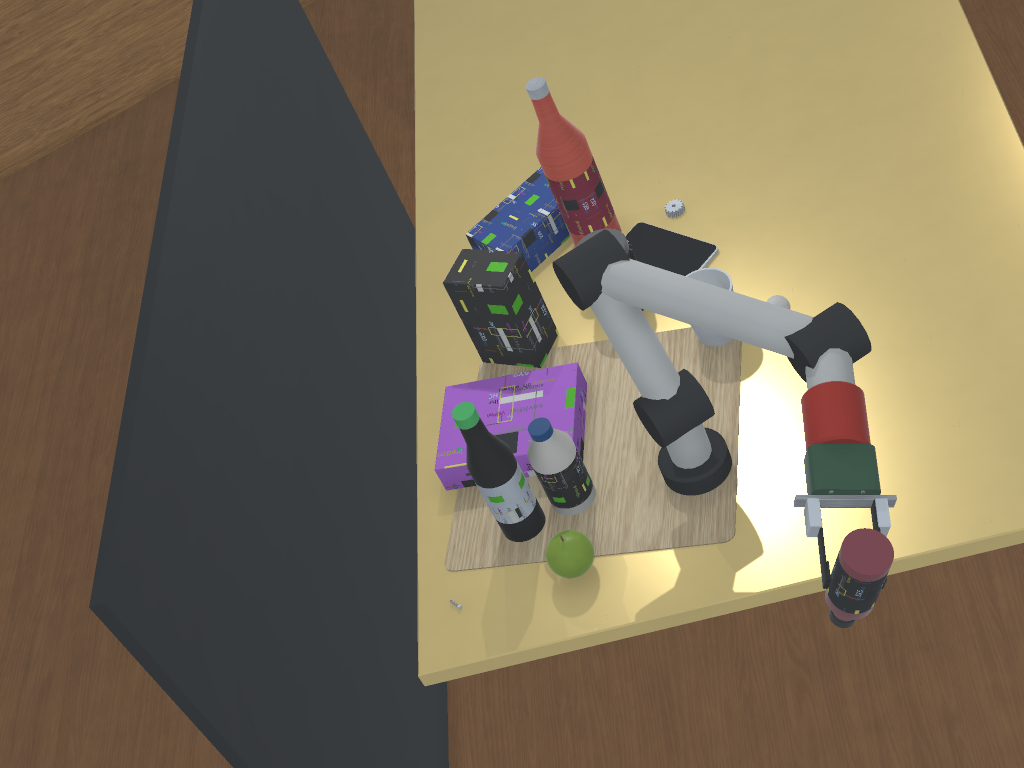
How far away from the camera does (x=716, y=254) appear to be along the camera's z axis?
7.761 ft

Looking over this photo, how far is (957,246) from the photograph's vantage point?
2.218 metres

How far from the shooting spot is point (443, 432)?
88.14 inches

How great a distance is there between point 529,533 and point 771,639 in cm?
97.1

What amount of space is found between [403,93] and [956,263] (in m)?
2.588

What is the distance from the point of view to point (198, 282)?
243.2 cm

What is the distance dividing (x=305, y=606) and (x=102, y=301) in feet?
6.827

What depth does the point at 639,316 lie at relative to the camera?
6.468 feet

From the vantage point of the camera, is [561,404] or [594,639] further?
[561,404]

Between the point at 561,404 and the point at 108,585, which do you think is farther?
the point at 561,404

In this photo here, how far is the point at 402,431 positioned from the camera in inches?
128.96

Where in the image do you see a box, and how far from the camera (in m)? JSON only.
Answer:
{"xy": [501, 307], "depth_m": 2.251}

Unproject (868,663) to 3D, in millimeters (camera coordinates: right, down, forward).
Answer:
(624, 489, 2832)

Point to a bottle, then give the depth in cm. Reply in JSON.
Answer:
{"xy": [559, 468], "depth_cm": 205.8}

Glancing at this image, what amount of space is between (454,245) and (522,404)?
1.487 feet

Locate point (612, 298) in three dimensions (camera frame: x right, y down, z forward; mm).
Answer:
(121, -103, 1955)

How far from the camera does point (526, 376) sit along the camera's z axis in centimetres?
225.8

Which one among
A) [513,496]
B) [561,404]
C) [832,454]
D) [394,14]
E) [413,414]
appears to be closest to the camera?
[832,454]

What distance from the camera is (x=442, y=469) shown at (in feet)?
7.199
